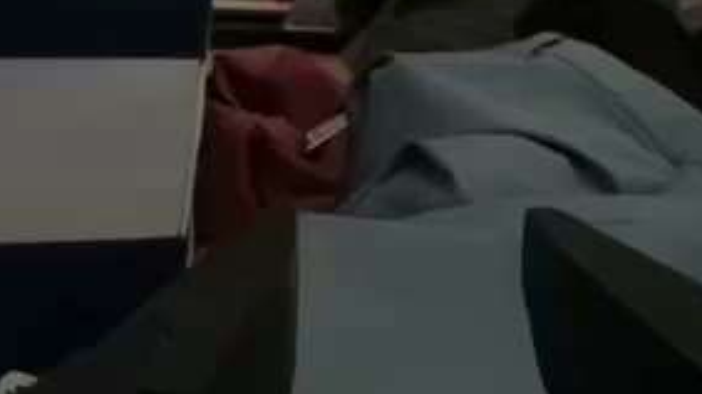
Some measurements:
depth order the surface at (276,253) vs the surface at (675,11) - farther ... surface at (675,11)
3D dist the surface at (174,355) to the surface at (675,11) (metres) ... 0.61
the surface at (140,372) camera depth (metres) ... 0.06
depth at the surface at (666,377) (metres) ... 0.07
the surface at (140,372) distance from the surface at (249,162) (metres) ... 0.39
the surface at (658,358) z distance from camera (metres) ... 0.07
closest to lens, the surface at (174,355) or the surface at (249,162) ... surface at (174,355)
